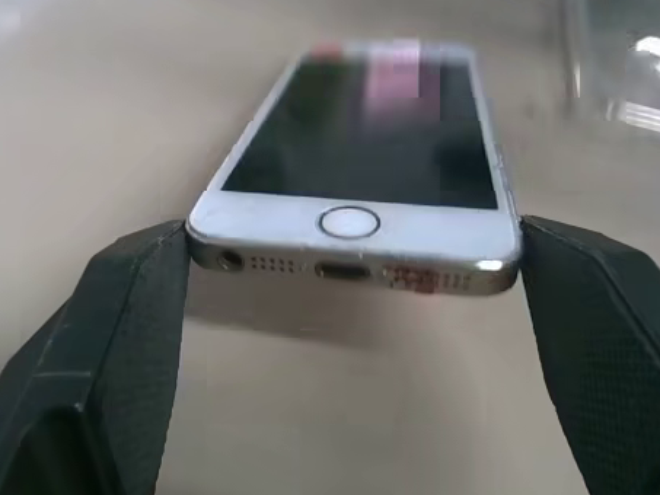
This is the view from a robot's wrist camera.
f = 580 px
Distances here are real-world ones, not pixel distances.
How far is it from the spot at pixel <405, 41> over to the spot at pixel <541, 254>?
4.9in
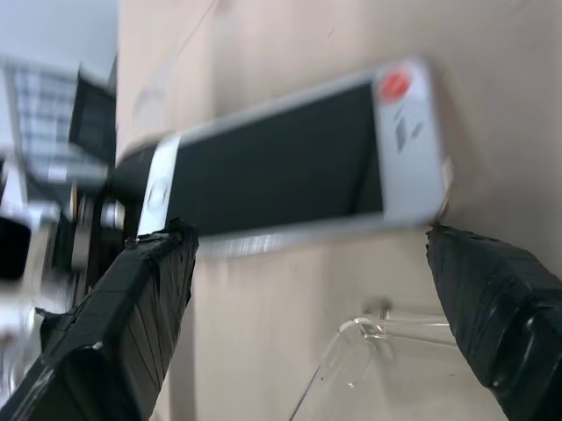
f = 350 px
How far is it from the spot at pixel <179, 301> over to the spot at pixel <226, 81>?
6.0in
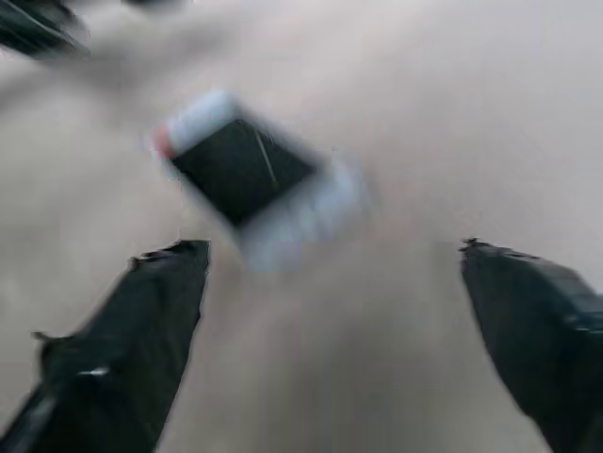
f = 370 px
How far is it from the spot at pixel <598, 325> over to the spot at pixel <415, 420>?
1.7in
